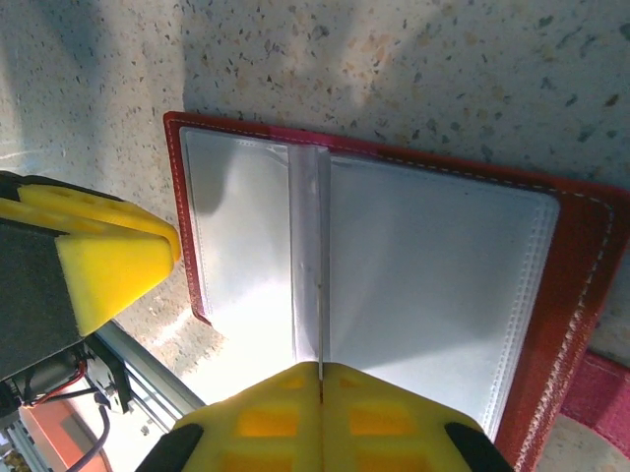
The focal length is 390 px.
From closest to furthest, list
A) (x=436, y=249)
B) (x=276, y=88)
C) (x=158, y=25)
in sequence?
(x=436, y=249) → (x=276, y=88) → (x=158, y=25)

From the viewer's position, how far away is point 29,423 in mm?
664

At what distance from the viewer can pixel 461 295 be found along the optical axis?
10.1 cm

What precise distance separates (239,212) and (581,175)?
0.107 meters

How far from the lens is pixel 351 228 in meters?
0.118

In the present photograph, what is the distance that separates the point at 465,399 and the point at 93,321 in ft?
0.394

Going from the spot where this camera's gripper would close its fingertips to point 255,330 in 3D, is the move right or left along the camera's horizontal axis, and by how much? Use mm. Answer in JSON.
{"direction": "left", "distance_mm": 28}

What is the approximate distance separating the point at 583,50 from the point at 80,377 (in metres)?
0.451

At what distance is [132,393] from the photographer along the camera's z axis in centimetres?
36.6

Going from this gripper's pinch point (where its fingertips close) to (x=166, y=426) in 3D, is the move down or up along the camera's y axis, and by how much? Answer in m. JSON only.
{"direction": "down", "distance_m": 0.128}

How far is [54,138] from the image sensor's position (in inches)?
10.23

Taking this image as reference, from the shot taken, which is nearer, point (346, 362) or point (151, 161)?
point (346, 362)

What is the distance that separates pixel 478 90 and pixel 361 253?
0.054 meters

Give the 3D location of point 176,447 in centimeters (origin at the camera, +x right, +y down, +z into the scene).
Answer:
(-2.1, 3.1, 5.7)

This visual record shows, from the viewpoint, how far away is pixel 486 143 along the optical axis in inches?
3.54

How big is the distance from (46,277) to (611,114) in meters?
0.152

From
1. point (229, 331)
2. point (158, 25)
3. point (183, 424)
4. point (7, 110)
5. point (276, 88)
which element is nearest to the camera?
point (183, 424)

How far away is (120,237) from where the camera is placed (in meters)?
0.132

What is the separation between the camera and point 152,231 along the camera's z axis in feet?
0.517

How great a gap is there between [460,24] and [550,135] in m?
0.031

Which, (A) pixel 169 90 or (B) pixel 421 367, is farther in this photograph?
(A) pixel 169 90

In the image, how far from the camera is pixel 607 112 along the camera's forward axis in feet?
0.243

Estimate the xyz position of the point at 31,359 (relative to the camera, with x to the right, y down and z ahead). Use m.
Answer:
(-0.092, 0.039, 0.124)

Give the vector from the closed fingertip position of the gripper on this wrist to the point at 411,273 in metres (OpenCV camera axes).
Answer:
(0.026, -0.025, 0.016)

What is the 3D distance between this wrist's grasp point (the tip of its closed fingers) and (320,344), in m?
0.050

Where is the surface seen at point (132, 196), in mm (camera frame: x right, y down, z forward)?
(-104, -25, 217)
